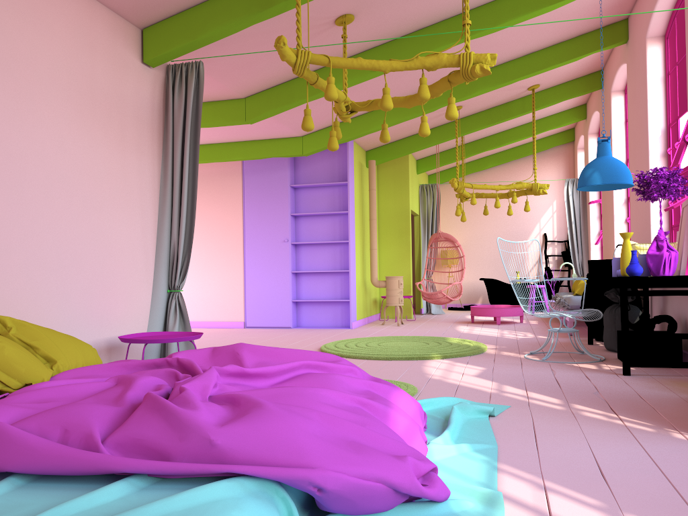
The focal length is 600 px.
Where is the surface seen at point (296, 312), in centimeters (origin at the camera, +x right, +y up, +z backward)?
(-79, -79, -993)

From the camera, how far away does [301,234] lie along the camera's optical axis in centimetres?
993

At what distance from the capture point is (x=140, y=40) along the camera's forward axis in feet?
16.2

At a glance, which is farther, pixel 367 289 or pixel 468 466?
pixel 367 289

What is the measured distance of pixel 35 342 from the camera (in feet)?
10.4

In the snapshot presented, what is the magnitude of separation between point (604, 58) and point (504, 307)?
4.31 m

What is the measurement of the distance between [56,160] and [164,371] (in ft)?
6.46

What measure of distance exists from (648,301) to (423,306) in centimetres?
588

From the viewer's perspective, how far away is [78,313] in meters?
4.16

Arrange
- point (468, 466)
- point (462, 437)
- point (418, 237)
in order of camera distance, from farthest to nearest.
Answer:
1. point (418, 237)
2. point (462, 437)
3. point (468, 466)

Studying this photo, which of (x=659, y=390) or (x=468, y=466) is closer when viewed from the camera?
(x=468, y=466)

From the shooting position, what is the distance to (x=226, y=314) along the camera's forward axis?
10.0 m

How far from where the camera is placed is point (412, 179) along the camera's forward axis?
39.0 ft

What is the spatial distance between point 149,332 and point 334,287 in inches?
211

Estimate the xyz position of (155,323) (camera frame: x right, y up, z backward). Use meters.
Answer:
(-1.58, -0.49, -4.99)

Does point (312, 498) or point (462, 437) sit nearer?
point (312, 498)

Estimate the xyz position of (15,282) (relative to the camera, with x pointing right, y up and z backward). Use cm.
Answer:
(-200, -11, -363)

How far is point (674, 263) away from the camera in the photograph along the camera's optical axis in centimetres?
501

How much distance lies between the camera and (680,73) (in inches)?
247

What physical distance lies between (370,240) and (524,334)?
122 inches

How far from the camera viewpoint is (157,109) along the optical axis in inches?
203

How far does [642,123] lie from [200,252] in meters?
6.89

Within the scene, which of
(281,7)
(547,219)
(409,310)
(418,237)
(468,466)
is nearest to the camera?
(468,466)
